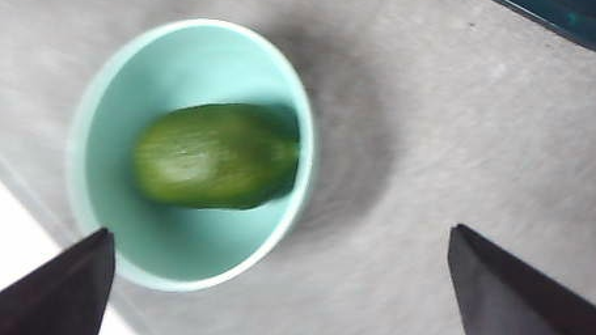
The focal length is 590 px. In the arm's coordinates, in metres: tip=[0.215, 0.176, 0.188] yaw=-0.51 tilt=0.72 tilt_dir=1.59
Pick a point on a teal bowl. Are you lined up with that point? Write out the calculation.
Teal bowl: pixel (199, 60)
Spot straight below the gripper: (425, 248)
Error right in the image ~ -0.105 m
Error up in the image ~ 0.092 m
Image right, in the arm's axes = (cos(yaw), sin(yaw)) = (cos(-0.51), sin(-0.51)) = (0.873, -0.488)
Image up, in the arm's axes = (-sin(yaw), cos(yaw)) = (0.488, 0.873)
Move = error right * image right + error up * image up = -0.105 * (0.873, -0.488) + 0.092 * (0.488, 0.873) = (-0.047, 0.132) m
Goal = tip + move = (0.215, 0.176) + (-0.047, 0.132) = (0.168, 0.308) m
Distance to move = sqrt((-0.047)**2 + 0.132**2) = 0.140 m
Lined up (within 0.02 m)? 0.140 >= 0.02, so no
